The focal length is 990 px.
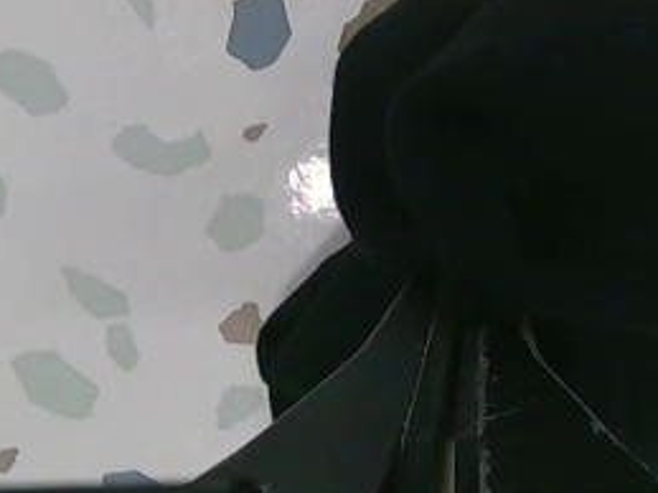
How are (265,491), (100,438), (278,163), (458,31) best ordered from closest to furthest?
(265,491) < (458,31) < (278,163) < (100,438)

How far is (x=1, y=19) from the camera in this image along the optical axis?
20.1 cm

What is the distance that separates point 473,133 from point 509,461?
0.093 meters

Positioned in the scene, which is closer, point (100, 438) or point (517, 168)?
point (517, 168)

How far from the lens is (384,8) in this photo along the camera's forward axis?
7.09 inches

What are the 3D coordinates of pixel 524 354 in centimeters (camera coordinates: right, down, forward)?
(2.1, 1.2, 10.6)

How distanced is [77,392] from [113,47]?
80mm

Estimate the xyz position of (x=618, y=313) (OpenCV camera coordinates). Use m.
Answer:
(0.052, 0.012, 0.175)

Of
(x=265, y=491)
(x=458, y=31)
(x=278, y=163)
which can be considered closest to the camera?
(x=265, y=491)

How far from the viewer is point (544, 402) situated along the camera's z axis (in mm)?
93

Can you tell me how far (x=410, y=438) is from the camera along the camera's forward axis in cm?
8.7

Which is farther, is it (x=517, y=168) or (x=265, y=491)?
(x=517, y=168)

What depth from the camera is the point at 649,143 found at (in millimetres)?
161

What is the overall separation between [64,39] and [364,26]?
59 mm

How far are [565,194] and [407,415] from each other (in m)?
0.088

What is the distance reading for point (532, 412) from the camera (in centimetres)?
9.0

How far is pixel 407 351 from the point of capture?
109mm

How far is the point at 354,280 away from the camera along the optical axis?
200 millimetres

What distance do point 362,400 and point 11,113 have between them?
0.447 feet

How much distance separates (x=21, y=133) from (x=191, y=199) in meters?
0.036

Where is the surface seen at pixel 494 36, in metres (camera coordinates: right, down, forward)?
(0.027, -0.034, 0.160)

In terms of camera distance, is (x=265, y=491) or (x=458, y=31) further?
(x=458, y=31)

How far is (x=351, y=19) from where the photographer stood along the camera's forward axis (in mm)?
183
